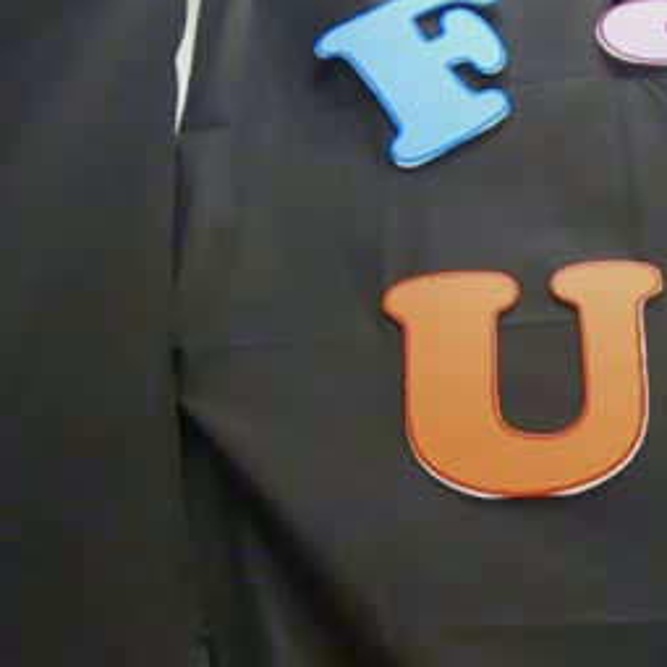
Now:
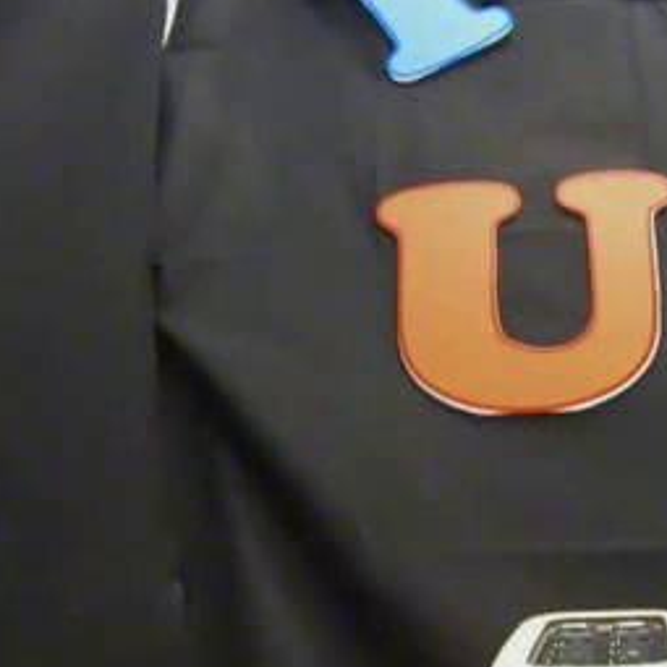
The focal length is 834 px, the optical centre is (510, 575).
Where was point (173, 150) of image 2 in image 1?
[190, 236]
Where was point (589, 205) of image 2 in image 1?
[582, 295]
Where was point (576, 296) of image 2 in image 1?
[570, 385]
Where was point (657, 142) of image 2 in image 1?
[646, 227]
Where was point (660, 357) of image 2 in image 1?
[648, 442]
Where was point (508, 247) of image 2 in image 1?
[506, 337]
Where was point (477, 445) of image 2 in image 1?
[480, 526]
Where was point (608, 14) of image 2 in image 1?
[600, 95]
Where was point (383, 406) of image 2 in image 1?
[393, 488]
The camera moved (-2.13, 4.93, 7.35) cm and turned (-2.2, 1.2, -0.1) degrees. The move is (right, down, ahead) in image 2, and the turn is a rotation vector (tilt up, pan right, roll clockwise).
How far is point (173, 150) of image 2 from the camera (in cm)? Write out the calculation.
Match in image 1: (190, 236)
Lens distortion: too large to triangulate
Estimated depth ≈ 78.5 cm
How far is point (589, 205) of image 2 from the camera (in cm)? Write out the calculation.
Match in image 1: (582, 295)
Lens distortion: too large to triangulate
Estimated depth ≈ 78.6 cm
